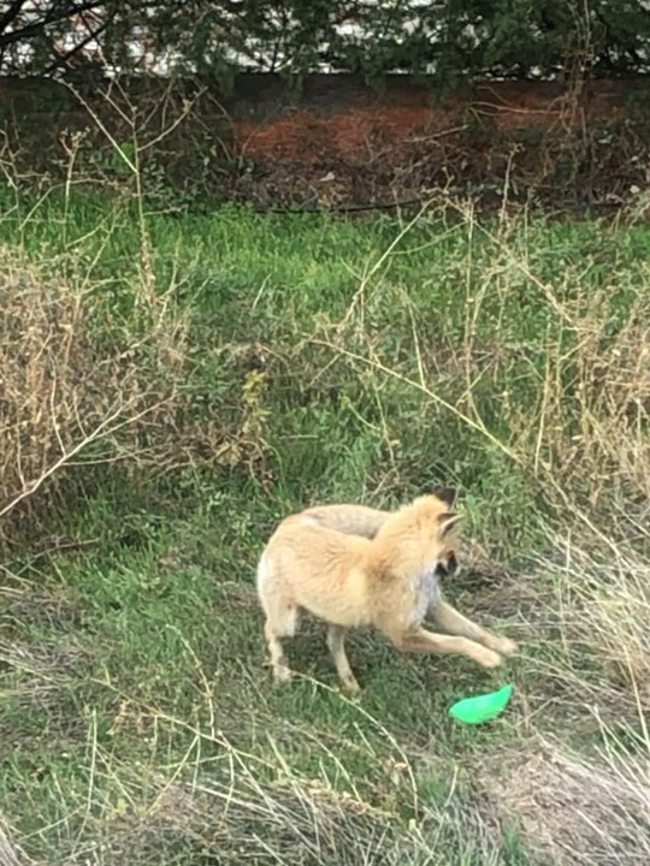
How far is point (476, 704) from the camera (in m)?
4.074
